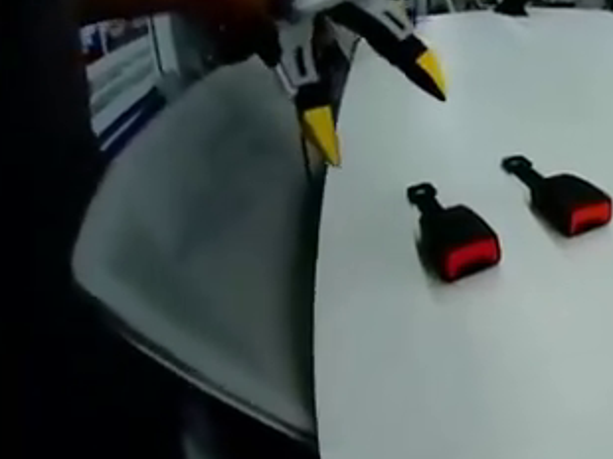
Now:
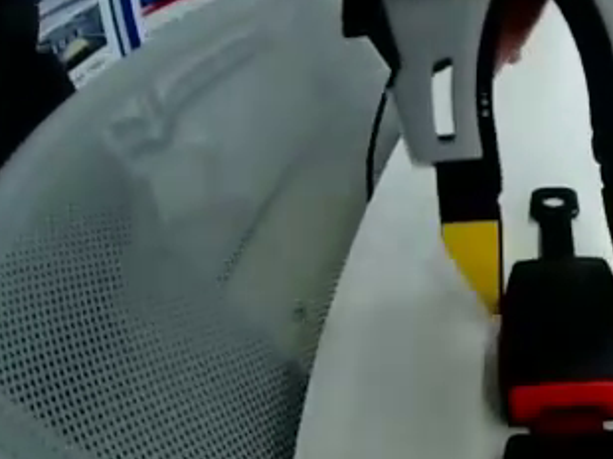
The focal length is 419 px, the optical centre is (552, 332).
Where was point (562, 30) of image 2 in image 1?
hidden
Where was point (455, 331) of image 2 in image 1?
[392, 259]
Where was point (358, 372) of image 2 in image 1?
[342, 288]
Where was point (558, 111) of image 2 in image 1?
[428, 139]
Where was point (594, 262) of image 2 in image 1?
[458, 209]
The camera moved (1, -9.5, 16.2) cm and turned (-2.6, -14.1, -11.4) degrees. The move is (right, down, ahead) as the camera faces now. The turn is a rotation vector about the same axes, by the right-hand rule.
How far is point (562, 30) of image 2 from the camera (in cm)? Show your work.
In image 1: hidden, so can't triangulate
Depth: about 54.1 cm
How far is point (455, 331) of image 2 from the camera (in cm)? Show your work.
In image 1: (392, 259)
Lens distortion: too large to triangulate
Depth: about 19.1 cm
